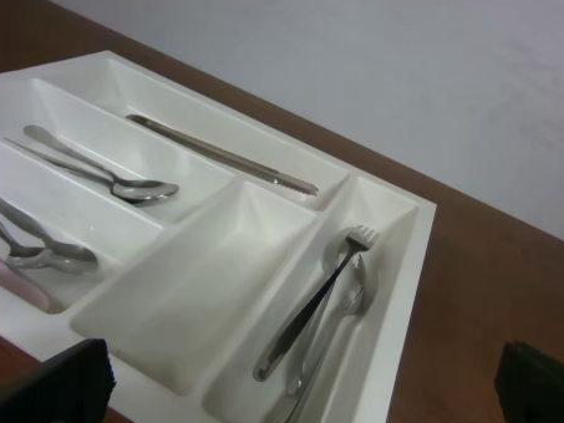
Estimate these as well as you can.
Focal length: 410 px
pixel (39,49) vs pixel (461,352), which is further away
pixel (39,49)
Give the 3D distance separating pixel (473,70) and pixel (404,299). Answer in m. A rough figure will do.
0.38 meters
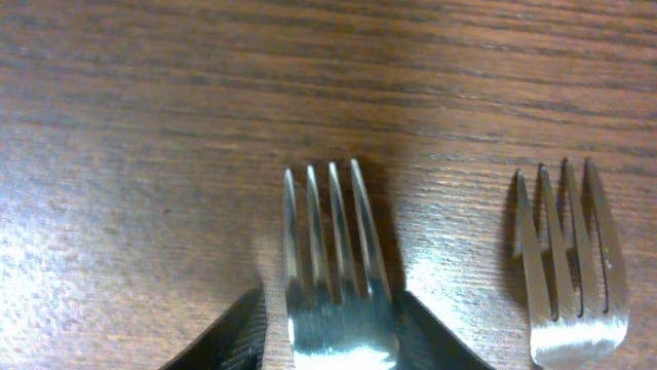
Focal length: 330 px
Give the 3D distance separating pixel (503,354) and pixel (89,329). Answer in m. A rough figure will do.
0.13 meters
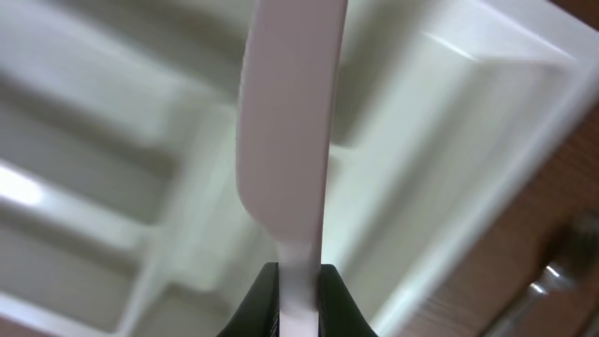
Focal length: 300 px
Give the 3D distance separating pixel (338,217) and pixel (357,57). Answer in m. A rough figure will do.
0.12 meters
